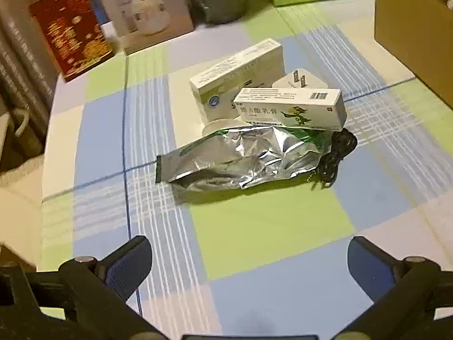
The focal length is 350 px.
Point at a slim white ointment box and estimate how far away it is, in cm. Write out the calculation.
Location: (289, 108)
Edges: (234, 102), (346, 111)
Size in the image = sqrt((346 - 234)^2 + (111 - 102)^2) = 112 px
Real size: about 12.6 cm
Depth = focal length * real size / size in the image = 350 * 12.6 / 112 = 39.4 cm
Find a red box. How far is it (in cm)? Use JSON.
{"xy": [70, 31], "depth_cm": 49.3}
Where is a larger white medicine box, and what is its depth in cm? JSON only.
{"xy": [236, 78], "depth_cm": 39.8}
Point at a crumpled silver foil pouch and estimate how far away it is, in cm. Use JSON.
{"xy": [243, 156], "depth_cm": 35.4}
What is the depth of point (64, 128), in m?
0.47
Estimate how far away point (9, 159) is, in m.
1.07
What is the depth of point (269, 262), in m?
0.31
